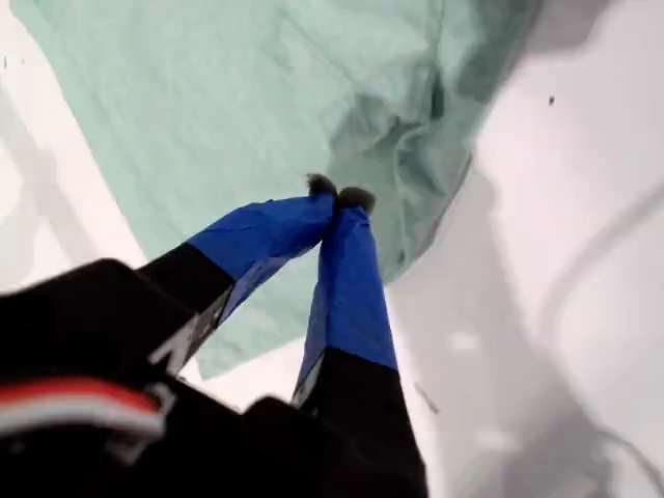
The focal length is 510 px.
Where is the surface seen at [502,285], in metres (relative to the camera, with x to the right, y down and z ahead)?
(0.079, 0.017, 0.232)

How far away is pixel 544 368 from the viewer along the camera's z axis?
0.762ft

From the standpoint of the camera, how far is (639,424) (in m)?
0.216

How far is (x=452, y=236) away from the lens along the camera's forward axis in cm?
23.9

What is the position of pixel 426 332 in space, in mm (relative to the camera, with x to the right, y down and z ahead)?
(50, 43, 260)

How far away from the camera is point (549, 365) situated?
0.231m

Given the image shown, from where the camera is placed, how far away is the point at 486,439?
0.846 ft

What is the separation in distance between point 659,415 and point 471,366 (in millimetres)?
78

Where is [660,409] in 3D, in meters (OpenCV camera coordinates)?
(0.136, 0.066, 0.210)

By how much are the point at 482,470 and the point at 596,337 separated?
0.314 ft

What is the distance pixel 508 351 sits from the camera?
23.9cm

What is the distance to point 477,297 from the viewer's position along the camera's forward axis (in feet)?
0.789

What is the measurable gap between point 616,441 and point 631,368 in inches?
1.40

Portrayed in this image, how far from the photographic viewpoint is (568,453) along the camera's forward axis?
0.236m

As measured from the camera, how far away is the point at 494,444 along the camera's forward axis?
256 mm

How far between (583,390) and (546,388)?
1.5 centimetres

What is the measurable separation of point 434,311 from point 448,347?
0.063 feet

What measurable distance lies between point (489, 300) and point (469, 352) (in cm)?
3.0
